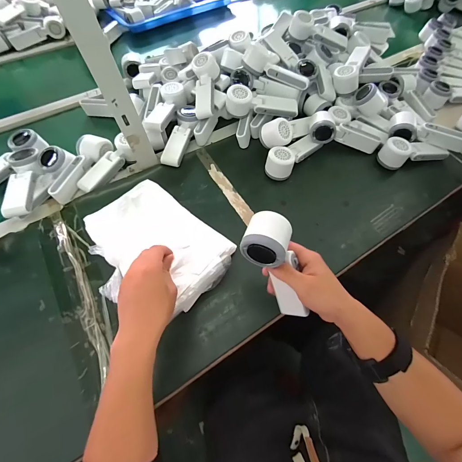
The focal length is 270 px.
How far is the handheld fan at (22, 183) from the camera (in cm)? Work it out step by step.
Edges: (25, 148), (17, 216)
True size ≈ 14.4 cm
Apparent size = √((25 − 17)² + (216 − 148)²) = 68 px
Depth = focal length × true size / apparent size = 270 × 14.4 / 68 = 57.2 cm
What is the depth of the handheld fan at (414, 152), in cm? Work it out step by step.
Edges: (379, 164), (445, 150)
True size ≈ 15.8 cm
Apparent size = √((445 − 379)² + (164 − 150)²) = 67 px
Depth = focal length × true size / apparent size = 270 × 15.8 / 67 = 63.7 cm
